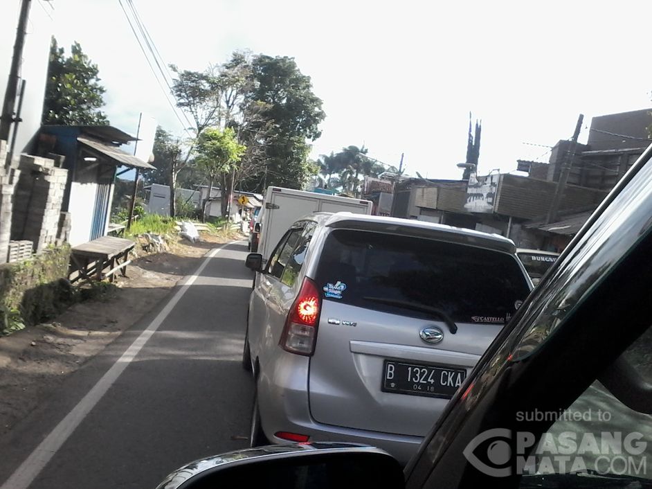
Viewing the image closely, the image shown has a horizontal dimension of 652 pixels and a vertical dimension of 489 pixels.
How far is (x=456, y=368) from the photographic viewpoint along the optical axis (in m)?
3.75

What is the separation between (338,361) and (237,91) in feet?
123

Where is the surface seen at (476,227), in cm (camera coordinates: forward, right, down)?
(3100, 719, -81)

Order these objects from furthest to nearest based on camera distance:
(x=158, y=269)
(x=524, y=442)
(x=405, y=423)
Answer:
1. (x=158, y=269)
2. (x=405, y=423)
3. (x=524, y=442)

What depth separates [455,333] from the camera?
12.3 feet

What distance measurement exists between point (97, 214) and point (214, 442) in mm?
13075

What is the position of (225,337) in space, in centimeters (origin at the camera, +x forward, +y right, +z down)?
(911, -140, 131)

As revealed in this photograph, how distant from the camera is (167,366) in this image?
23.9 ft

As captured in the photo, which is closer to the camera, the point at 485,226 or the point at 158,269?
the point at 158,269

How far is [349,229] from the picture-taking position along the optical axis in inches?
154

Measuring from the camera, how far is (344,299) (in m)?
3.75

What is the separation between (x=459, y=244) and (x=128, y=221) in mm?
19109

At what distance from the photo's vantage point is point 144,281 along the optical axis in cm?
1505

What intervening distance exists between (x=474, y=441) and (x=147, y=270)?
53.9 feet

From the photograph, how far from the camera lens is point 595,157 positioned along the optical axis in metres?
28.6

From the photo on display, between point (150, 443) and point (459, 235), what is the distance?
112 inches

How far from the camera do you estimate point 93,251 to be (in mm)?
12469

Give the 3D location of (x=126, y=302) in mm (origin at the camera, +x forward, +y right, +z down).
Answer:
(11648, -3584, 1037)

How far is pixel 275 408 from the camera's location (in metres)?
3.74

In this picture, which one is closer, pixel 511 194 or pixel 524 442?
pixel 524 442

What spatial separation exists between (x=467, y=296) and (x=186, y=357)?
187 inches

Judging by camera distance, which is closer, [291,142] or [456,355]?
[456,355]

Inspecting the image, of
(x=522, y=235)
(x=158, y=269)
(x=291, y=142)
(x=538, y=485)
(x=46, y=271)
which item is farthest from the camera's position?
(x=291, y=142)
